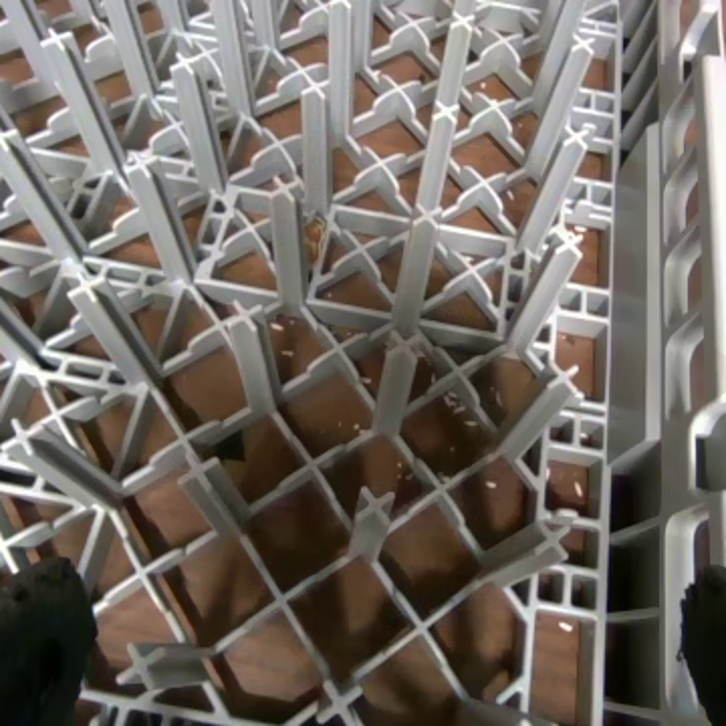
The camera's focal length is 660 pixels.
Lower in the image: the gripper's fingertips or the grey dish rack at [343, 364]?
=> the gripper's fingertips
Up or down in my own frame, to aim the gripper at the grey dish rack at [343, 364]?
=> down
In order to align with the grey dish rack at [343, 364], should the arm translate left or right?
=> left
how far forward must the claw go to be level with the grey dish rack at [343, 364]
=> 19 centimeters
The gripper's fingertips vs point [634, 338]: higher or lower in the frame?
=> lower
